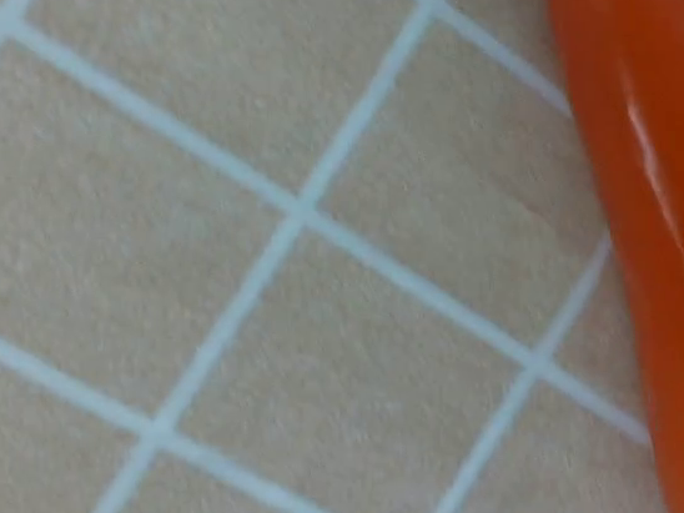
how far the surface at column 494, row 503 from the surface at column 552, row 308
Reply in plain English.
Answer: Roughly 3.6 centimetres.
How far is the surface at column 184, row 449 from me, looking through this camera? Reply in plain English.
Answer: 18.8 centimetres, roughly.
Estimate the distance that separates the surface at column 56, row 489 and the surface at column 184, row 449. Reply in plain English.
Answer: 1.9 centimetres or so.
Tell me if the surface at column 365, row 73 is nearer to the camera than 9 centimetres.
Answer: No.
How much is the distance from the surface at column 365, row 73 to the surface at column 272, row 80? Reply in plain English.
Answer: I'd say 1.5 centimetres.
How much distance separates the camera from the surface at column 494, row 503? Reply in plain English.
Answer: Its depth is about 20.2 centimetres.
